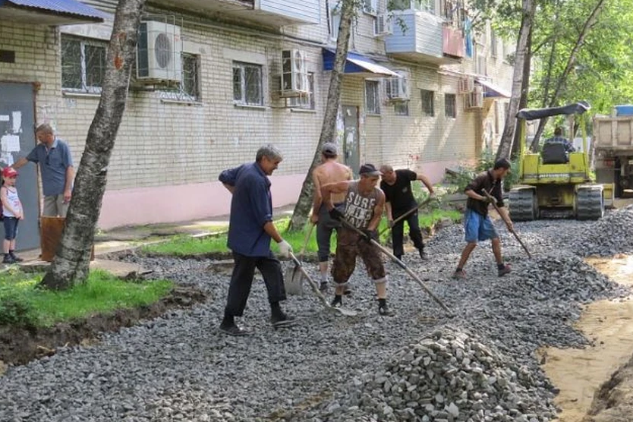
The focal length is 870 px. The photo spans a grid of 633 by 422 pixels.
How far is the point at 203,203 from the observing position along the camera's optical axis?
17.7 meters

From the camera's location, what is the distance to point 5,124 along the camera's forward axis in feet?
41.5

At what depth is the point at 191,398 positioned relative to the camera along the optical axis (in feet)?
19.3

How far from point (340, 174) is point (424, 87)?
66.3 feet

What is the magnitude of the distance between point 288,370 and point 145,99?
10.1m

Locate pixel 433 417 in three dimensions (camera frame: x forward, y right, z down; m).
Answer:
(5.55, 0.75, 1.33)

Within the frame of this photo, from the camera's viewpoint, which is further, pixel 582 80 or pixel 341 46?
pixel 582 80

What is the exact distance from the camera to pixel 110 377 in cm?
661

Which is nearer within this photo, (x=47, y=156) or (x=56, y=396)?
(x=56, y=396)

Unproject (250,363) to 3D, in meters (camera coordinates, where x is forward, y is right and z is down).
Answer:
(6.90, -0.52, 1.22)

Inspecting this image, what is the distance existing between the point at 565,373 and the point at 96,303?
14.3 ft

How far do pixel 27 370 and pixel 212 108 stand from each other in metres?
11.4

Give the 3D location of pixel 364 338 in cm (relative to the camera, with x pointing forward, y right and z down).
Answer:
(759, 42, 111)

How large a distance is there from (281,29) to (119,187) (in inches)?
267

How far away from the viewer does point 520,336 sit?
7743 mm

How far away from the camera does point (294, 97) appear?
66.6 feet

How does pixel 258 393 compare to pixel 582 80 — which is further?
pixel 582 80

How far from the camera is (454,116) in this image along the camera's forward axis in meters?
32.7

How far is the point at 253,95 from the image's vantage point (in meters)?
19.6

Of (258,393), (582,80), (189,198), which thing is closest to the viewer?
(258,393)

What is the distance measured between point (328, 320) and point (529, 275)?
3.28m

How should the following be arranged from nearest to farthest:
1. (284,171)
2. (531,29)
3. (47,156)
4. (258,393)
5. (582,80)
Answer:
(258,393), (47,156), (284,171), (531,29), (582,80)

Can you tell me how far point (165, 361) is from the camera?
7.01 m
